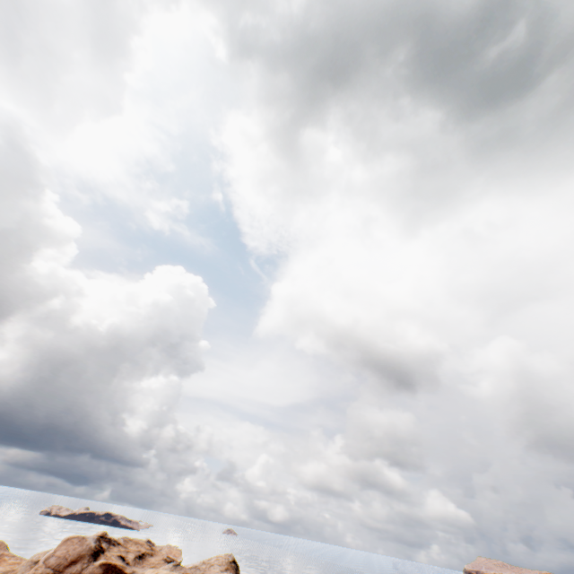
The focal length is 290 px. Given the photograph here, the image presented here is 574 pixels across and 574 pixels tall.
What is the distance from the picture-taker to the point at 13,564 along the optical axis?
125 feet

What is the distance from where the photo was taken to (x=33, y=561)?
3503cm

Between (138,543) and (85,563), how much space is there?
2153cm

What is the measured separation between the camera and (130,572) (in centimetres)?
3369

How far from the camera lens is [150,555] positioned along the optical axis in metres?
49.1

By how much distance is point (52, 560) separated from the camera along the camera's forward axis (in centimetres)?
3428

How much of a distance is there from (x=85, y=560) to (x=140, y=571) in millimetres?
6490

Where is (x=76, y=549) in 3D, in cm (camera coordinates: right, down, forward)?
(-2581, 3219, 3522)

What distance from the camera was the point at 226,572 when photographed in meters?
35.2

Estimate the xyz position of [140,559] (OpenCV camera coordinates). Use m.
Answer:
(-23.82, 44.22, 46.62)

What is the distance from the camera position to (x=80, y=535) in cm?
3659

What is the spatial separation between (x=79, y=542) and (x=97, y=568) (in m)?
4.67

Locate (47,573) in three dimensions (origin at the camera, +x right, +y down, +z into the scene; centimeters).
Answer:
(-2756, 3292, 3297)

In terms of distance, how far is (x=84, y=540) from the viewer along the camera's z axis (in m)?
36.2

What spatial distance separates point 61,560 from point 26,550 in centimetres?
6442

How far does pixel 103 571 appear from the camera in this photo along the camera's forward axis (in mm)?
33156
